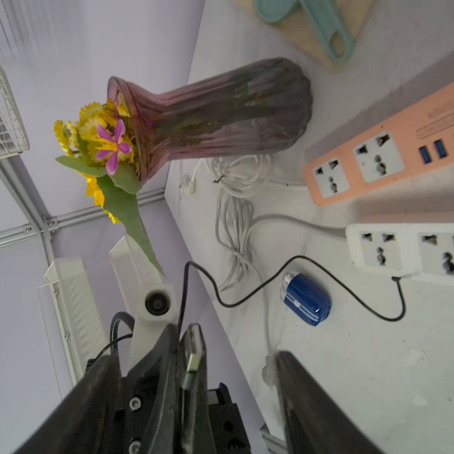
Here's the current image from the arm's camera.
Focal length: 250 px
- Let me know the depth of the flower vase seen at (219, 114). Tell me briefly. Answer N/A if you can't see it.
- The flower vase seen at (219, 114) is at a depth of 10.6 in.
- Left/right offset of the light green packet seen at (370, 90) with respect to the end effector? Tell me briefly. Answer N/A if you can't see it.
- N/A
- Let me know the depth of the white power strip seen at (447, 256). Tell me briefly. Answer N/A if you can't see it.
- From the lens, the white power strip seen at (447, 256) is about 8.0 in away.
